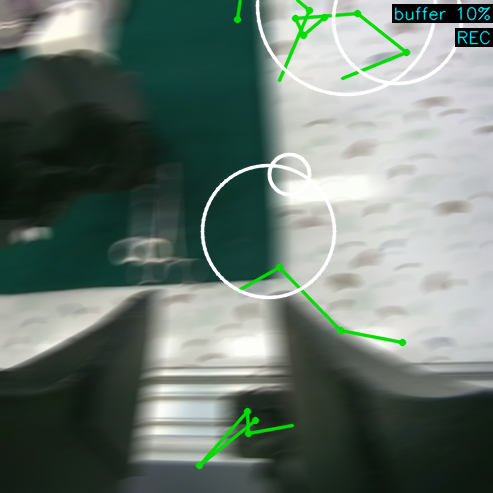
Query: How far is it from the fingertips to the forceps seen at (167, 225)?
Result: I'd put it at 32.6 centimetres.
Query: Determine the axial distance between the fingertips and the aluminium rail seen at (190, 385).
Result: 9.7 centimetres from the fingertips.
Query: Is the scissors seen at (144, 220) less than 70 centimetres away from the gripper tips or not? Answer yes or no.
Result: yes
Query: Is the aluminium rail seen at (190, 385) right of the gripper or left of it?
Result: That's left.
